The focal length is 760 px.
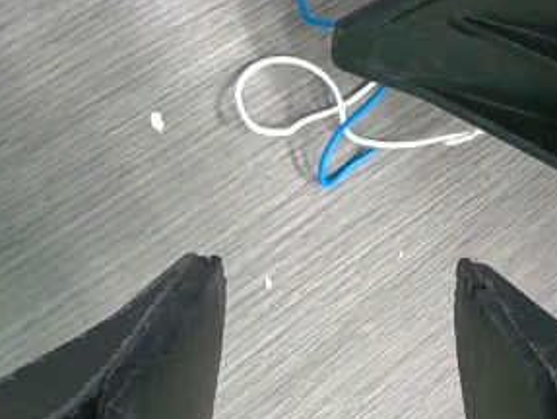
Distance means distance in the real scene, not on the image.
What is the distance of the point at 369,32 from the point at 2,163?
0.322 feet

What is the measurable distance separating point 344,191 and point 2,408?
0.565 ft

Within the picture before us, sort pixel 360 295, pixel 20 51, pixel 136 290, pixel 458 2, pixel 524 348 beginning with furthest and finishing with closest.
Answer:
pixel 360 295
pixel 136 290
pixel 20 51
pixel 458 2
pixel 524 348

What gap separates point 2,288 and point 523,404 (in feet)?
0.499

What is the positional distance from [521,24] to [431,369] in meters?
0.148

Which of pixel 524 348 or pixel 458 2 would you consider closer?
pixel 524 348

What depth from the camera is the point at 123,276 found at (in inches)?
8.62

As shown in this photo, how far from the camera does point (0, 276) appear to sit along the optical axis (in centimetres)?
20.5

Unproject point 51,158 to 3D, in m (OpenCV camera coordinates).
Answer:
(-0.058, -0.014, 0.203)

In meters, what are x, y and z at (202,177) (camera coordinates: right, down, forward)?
(-0.021, -0.009, 0.222)

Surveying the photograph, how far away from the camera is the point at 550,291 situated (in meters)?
0.294

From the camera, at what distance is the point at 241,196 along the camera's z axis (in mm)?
228

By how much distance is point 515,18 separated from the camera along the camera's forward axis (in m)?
0.170

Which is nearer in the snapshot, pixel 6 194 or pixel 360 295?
pixel 6 194

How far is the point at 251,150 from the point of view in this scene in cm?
22.6

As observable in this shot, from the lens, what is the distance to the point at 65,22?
0.196 m

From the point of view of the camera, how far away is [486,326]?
11.4 cm

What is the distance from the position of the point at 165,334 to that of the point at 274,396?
152mm

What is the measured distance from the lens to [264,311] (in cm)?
24.1

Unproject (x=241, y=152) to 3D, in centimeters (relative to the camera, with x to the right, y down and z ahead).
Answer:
(-1.0, -1.7, 22.5)

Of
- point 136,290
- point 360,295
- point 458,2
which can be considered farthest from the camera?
point 360,295

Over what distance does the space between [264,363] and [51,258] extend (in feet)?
0.248

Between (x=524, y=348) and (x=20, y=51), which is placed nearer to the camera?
(x=524, y=348)
